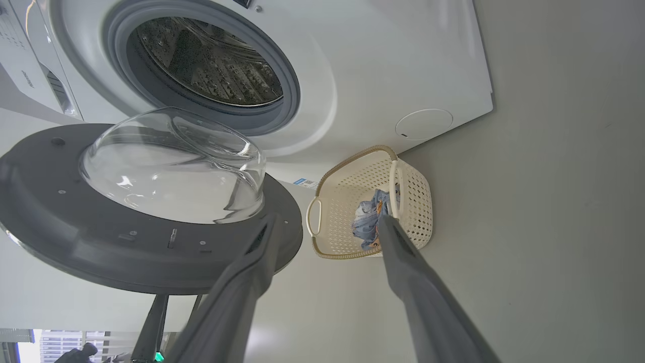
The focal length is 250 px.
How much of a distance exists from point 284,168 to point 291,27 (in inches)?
16.87

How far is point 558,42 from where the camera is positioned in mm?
393

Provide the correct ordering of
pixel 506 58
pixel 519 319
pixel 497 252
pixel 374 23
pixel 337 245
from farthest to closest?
pixel 337 245 → pixel 506 58 → pixel 497 252 → pixel 519 319 → pixel 374 23

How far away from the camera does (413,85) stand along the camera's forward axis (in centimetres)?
38.9

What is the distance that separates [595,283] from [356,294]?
0.459 metres

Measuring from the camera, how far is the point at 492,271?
1.282 feet

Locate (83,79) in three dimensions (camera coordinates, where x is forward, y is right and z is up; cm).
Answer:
(44.3, -44.4, 19.0)

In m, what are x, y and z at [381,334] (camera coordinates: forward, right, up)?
(0.536, 0.129, -0.330)

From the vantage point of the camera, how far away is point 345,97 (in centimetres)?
42.7

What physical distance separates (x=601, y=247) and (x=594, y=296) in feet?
0.198

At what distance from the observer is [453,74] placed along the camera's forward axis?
38.1cm

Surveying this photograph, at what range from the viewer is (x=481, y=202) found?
0.435 meters

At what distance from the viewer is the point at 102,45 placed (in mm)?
380

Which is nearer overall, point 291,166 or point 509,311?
point 509,311

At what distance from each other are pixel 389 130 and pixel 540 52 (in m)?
0.286

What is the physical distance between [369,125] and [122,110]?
1.766ft

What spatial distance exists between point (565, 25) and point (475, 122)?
202 mm

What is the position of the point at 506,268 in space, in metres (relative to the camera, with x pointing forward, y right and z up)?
(0.376, 0.282, -0.133)

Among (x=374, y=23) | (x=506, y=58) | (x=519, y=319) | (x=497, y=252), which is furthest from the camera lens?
(x=506, y=58)

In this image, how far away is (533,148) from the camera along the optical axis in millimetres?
388

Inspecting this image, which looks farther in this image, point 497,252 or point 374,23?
point 497,252

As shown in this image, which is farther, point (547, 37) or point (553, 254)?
point (547, 37)

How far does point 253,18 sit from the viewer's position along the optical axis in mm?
324
